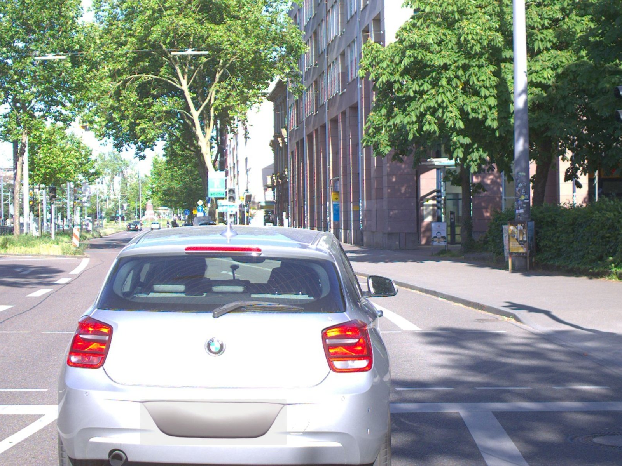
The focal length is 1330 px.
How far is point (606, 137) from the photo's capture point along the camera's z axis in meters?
35.6

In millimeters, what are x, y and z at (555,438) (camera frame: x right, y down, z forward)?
(1673, 1397, 9146)

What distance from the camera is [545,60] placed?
119 ft

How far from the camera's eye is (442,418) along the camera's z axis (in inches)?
391

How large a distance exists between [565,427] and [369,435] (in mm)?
3584

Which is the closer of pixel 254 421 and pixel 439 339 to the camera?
pixel 254 421

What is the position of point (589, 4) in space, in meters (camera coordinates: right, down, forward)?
(7.51, -6.14, 36.12)

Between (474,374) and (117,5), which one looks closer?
(474,374)

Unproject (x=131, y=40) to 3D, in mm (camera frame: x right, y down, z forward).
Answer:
(-10616, -11352, 78811)

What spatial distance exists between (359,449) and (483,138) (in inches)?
1217

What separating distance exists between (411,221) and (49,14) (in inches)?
720

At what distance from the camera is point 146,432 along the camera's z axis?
6.77 meters

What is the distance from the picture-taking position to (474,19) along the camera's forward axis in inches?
1411

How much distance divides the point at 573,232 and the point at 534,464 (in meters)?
24.8

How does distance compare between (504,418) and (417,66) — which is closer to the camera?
(504,418)

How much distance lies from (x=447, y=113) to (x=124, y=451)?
32.2 metres

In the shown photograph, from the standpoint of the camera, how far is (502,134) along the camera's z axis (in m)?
36.5

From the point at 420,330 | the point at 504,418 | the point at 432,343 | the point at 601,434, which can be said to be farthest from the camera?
the point at 420,330

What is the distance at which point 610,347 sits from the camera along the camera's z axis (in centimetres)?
1558

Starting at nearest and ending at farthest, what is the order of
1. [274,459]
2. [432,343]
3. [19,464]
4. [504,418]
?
1. [274,459]
2. [19,464]
3. [504,418]
4. [432,343]

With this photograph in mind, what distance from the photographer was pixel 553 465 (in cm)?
816

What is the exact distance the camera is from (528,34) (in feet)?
110

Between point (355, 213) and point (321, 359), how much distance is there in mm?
68500
